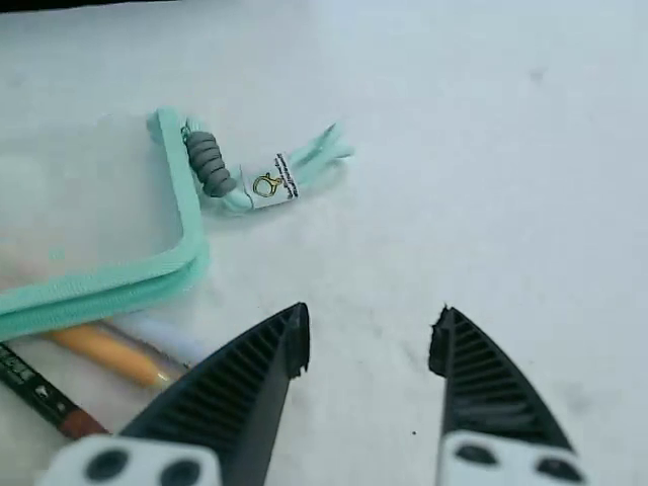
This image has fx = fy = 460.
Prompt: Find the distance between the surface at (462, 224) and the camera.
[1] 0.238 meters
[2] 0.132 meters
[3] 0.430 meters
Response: 1

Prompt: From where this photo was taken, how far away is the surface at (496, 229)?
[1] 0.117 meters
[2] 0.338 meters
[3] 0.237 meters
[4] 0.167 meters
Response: 3

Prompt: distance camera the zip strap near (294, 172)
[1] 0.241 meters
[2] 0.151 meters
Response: 1

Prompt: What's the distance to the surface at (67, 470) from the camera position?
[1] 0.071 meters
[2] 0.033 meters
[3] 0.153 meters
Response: 1

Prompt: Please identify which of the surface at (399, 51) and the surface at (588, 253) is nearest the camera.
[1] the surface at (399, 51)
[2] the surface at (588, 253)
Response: 2

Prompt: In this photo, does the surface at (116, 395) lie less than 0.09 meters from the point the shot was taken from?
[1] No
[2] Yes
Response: 1

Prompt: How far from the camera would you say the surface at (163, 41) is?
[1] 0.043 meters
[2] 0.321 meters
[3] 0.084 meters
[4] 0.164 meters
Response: 2

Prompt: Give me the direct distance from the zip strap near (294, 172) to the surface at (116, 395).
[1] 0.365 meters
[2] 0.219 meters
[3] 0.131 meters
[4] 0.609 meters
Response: 3

